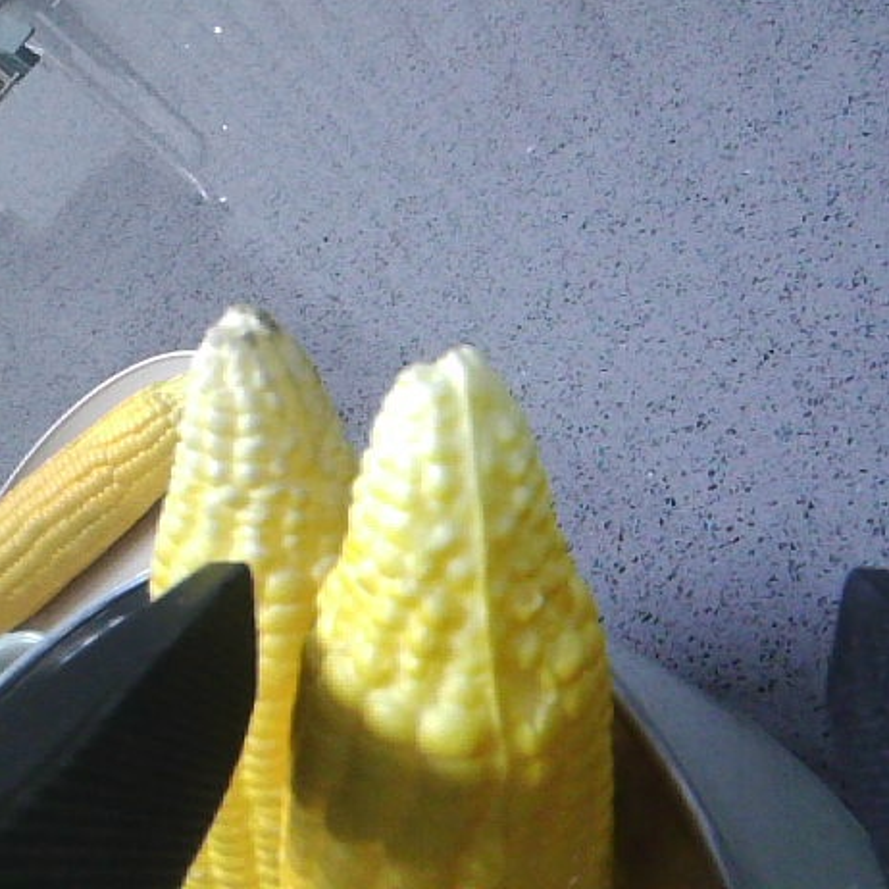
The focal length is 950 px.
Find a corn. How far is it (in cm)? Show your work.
Pixel: (76, 505)
Edges: (36, 471), (105, 549)
Size in the image = sqrt((105 - 36)**2 + (549 - 471)**2) = 104 px
Real size ~ 4.5 cm
Depth = focal length * real size / size in the image = 950 * 4.5 / 104 = 41.1 cm
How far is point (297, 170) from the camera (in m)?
0.561
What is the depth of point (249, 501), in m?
0.130
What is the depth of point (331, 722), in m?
0.103
